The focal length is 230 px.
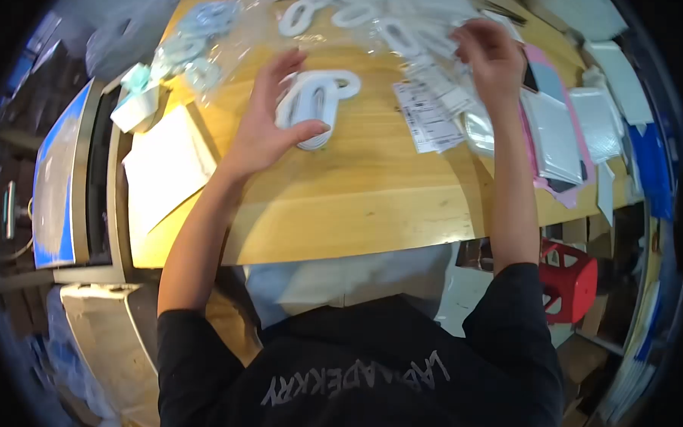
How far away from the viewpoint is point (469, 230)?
0.336 metres

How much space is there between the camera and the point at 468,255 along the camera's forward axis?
0.603 m

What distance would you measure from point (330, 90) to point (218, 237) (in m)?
0.266

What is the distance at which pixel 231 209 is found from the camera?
29.4cm

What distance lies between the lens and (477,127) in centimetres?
32.5

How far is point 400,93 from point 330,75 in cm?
11.6

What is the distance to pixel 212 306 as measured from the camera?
677 mm

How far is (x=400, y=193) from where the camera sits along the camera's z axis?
0.330 meters

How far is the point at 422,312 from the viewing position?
0.451 m

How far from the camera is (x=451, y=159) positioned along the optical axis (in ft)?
1.102

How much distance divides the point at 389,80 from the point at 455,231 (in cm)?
27.0

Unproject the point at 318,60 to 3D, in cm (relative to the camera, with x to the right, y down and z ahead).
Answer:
(-3.8, -27.1, 34.7)

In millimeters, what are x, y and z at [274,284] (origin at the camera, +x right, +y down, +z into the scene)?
(-137, 144, 446)

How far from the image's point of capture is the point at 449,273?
1054mm

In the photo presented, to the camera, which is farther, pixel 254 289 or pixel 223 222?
pixel 254 289

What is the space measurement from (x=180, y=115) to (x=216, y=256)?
265 mm

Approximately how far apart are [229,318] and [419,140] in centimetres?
77.2

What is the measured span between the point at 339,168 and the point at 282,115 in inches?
4.62

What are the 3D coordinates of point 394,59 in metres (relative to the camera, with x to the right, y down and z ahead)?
(0.095, -0.273, 0.341)
